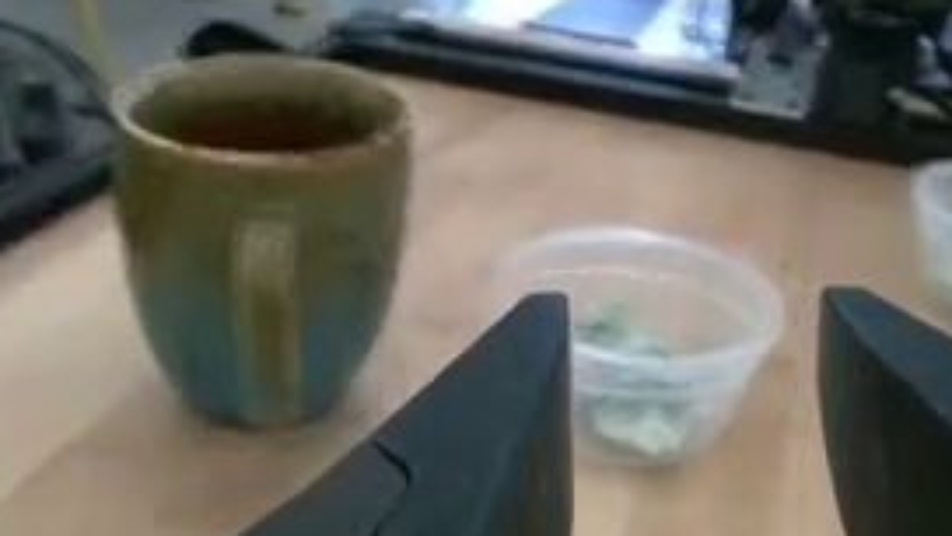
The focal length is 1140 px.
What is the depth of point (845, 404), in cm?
9.7
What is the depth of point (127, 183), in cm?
36.2
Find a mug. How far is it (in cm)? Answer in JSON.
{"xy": [281, 208], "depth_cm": 35.0}
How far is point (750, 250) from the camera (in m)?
0.59
